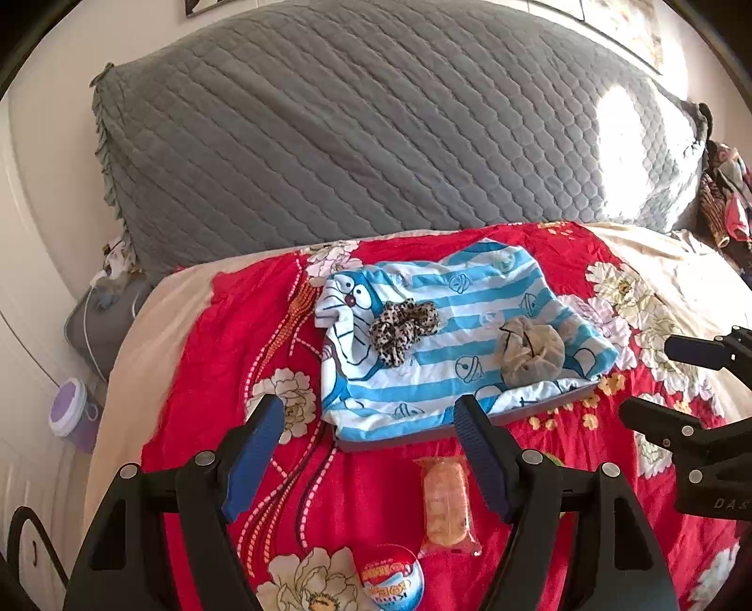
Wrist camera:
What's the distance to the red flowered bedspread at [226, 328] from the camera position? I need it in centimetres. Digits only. 40.5
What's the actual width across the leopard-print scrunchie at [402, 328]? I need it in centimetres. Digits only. 6.1
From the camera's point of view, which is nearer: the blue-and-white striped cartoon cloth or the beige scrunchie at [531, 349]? beige scrunchie
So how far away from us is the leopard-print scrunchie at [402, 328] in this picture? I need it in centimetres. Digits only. 34.6
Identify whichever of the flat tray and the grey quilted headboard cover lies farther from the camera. grey quilted headboard cover
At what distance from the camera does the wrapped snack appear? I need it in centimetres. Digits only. 21.4
